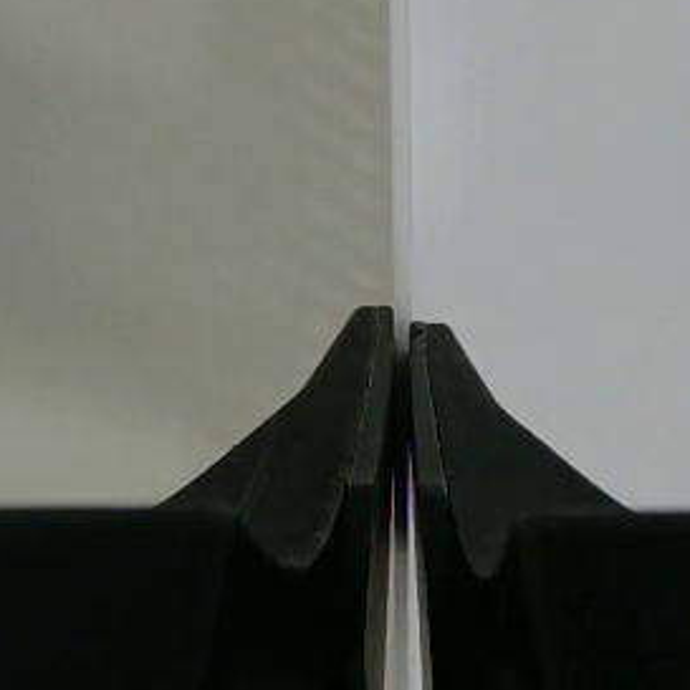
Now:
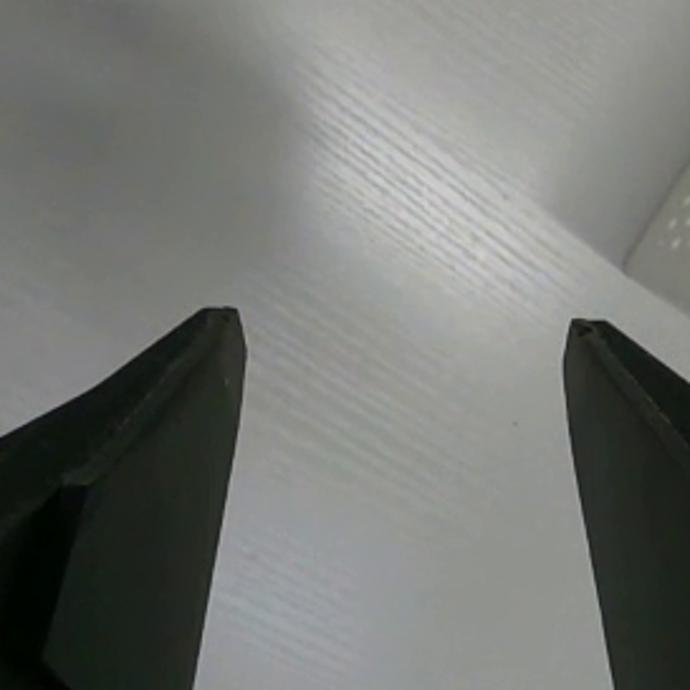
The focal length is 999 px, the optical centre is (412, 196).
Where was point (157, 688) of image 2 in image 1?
on the gripper
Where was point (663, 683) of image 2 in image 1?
on the gripper
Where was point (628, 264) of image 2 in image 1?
hidden
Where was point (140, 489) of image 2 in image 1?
on the gripper
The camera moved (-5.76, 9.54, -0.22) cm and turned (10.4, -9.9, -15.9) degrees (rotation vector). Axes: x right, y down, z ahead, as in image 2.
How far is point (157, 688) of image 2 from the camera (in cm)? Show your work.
Same point in image 1: it moves with the camera, so can't triangulate
Depth by eye ≈ 10.6 cm
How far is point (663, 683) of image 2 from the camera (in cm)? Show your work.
Same point in image 1: it moves with the camera, so can't triangulate
Depth by eye ≈ 9.4 cm
